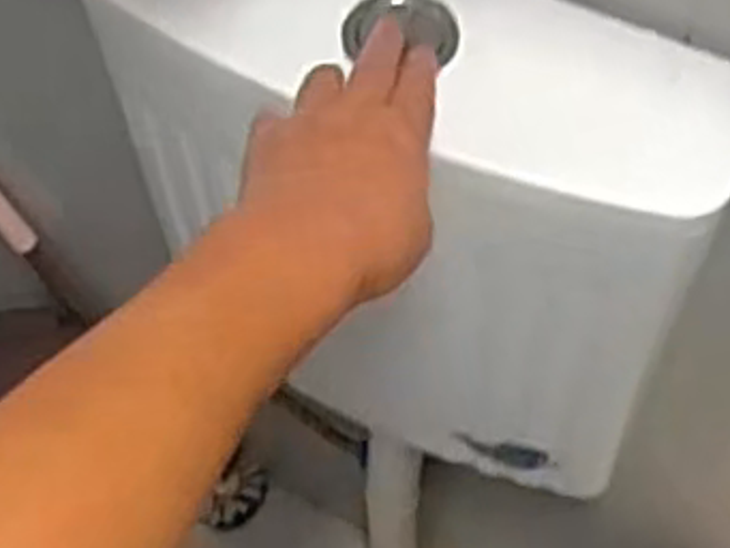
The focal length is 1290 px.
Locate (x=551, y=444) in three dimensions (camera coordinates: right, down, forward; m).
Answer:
(0.124, 0.114, 0.857)

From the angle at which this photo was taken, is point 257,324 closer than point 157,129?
Yes

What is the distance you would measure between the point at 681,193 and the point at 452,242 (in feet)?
0.428

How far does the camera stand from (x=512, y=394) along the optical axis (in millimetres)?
817

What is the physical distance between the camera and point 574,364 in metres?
0.769

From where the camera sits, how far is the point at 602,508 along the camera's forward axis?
1.328m

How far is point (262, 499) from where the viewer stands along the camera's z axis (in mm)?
1516

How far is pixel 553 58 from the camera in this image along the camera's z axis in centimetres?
65.6

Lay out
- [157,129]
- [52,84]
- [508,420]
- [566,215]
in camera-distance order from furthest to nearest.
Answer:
[52,84]
[508,420]
[157,129]
[566,215]

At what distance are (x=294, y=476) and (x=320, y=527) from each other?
67 mm

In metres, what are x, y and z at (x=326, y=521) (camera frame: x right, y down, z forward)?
(-0.044, 0.285, 1.496)

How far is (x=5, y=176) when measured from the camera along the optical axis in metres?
1.259

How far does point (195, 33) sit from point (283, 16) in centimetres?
4.5

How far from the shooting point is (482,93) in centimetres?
64.4

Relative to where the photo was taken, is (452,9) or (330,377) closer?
(452,9)

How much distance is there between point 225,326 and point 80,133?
92.2 centimetres

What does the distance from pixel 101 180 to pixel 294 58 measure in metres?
0.691

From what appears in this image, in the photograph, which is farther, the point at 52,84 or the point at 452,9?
the point at 52,84

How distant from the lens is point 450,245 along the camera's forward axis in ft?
2.268

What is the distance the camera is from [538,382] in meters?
0.796

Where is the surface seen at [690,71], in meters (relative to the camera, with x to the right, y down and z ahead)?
(0.165, -0.103, 0.649)

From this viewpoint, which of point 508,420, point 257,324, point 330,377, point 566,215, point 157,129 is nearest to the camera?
point 257,324

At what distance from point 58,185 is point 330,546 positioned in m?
0.512
